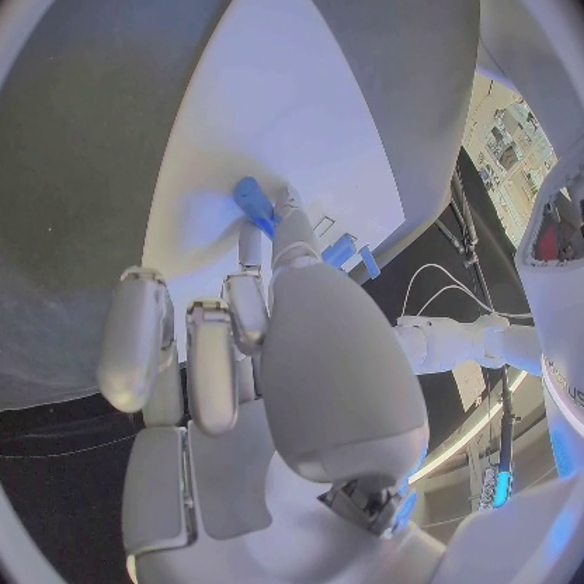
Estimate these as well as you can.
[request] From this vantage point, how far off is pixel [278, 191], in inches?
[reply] around 4.4 inches
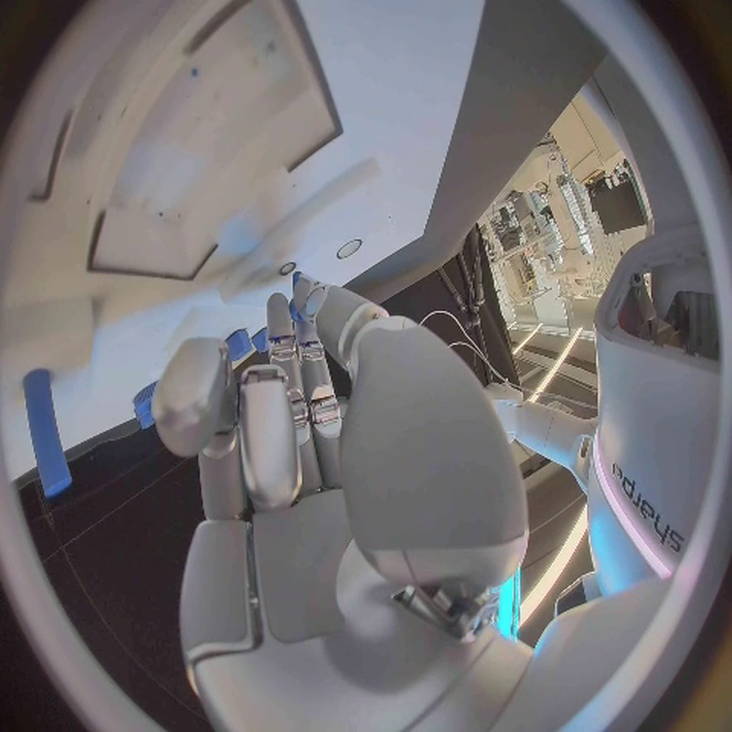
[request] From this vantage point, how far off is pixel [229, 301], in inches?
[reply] around 4.7 inches
